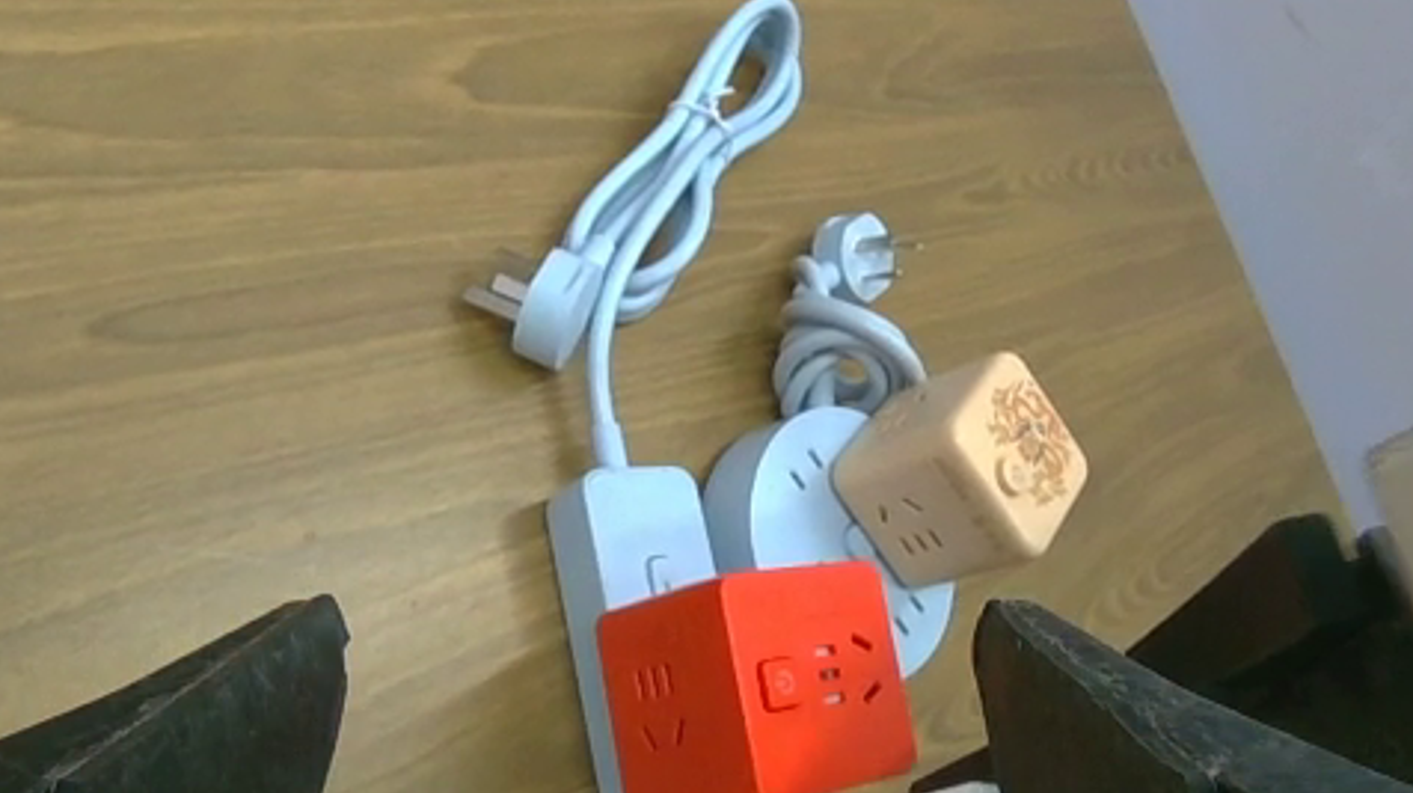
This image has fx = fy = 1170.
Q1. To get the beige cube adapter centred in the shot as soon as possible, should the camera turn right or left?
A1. right

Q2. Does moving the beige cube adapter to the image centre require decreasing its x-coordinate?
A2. yes

